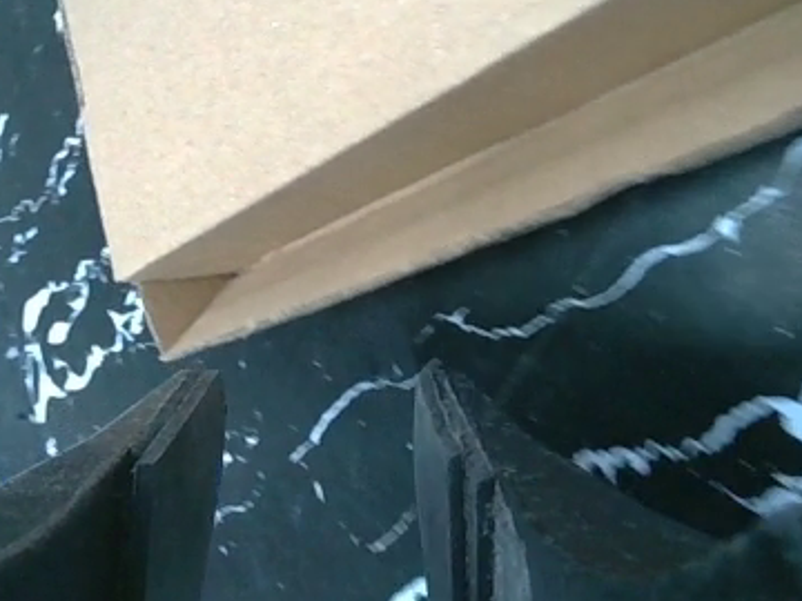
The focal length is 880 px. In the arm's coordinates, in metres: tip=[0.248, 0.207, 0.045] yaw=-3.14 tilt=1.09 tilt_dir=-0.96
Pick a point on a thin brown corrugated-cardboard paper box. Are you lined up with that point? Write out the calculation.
Thin brown corrugated-cardboard paper box: at (411, 1)
Where the gripper would land, going straight down: (434, 367)
Offset right in the picture ≈ 0.025 m (measured in the arm's xy plane; from this camera angle, the point appears left of the landing spot)
Offset up in the picture ≈ 0.059 m
Picture right, in the arm's axes = (cos(yaw), sin(yaw)) = (cos(-3.14), sin(-3.14)) = (-1.000, -0.002)
Picture up, in the arm's axes = (-sin(yaw), cos(yaw)) = (0.002, -1.000)
Move = offset right * picture right + offset up * picture up = 0.025 * (-1.000, -0.002) + 0.059 * (0.002, -1.000) = (-0.025, -0.059) m
Goal = tip + move = (0.248, 0.207) + (-0.025, -0.059) = (0.223, 0.148) m
Distance to move = sqrt((-0.025)^2 + (-0.059)^2) = 0.064 m
Lined up (within 0.02 m)? 0.064 >= 0.02, so no
